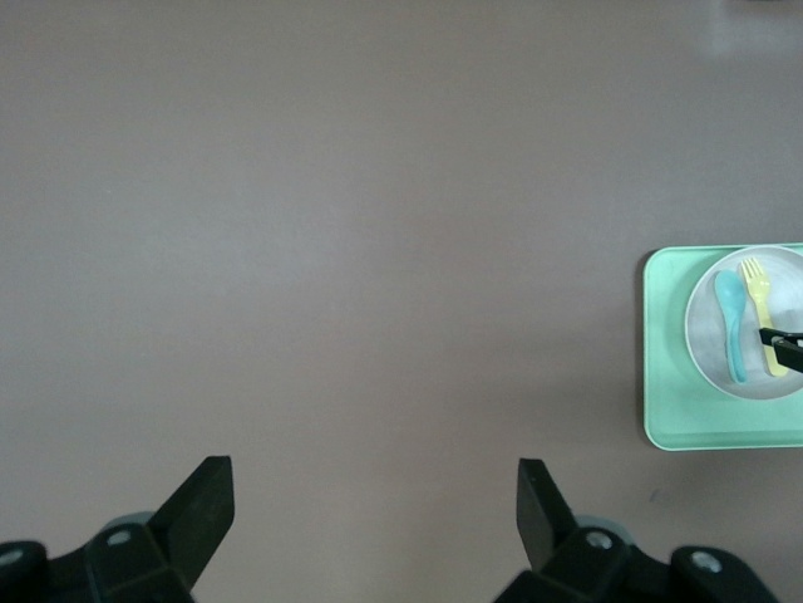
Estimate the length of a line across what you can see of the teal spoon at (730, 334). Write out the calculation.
Physical size ≈ 13.5 cm
Opposite edges: (730, 270), (730, 374)
Size in pixels = 374 - 270 = 104 px
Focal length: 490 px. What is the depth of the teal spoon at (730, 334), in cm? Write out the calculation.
Distance = focal length · physical size / size in pixels = 490 · 13.5 / 104 = 63.6 cm
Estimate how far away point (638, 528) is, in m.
0.646
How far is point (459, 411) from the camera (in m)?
0.639
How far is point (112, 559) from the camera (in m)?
0.099
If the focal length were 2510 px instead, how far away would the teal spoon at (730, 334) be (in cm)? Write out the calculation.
Distance = focal length · physical size / size in pixels = 2510 · 13.5 / 104 = 325.8 cm
